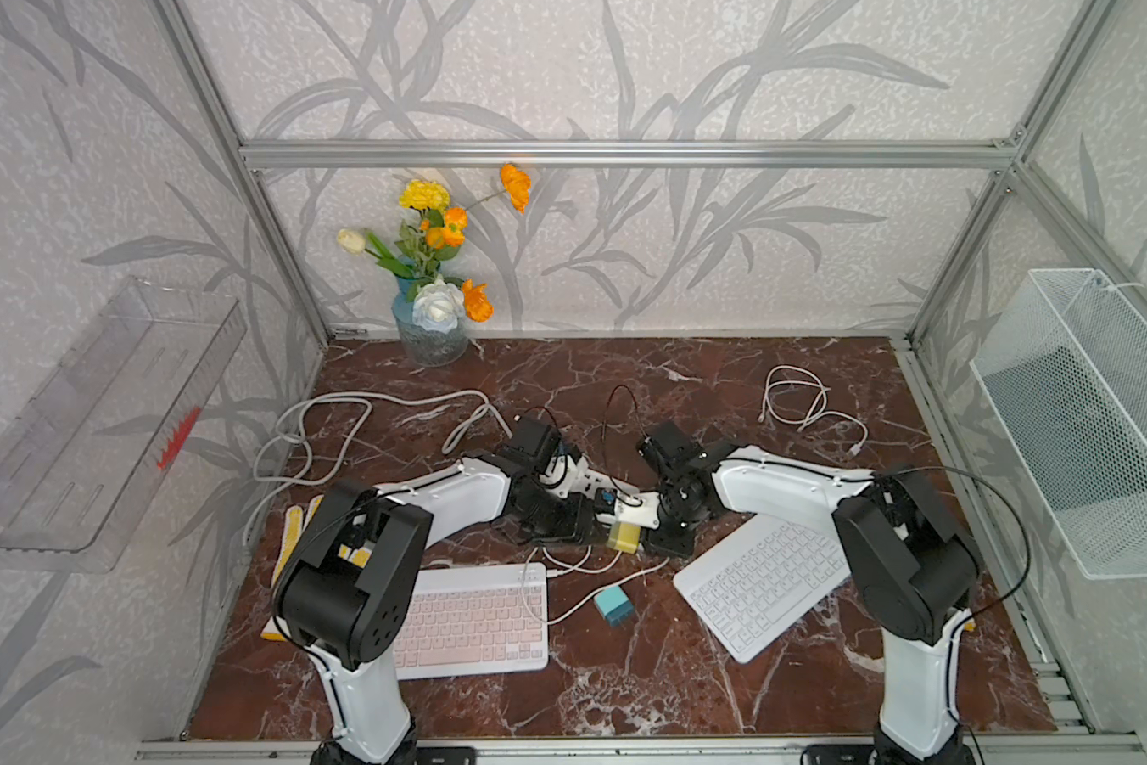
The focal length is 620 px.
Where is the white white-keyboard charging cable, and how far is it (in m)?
(791, 396), 1.142 m
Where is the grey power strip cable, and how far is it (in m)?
(428, 390), 1.149 m
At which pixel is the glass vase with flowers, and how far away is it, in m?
(433, 309), 0.899 m
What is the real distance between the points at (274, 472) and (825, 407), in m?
0.971
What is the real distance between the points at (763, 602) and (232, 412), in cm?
86.3
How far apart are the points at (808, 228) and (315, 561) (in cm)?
94.9
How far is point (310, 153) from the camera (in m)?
0.947
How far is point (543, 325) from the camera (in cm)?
126.1
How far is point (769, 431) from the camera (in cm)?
109.1
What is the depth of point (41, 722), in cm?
64.7
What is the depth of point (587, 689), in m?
0.822
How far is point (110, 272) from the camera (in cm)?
73.8
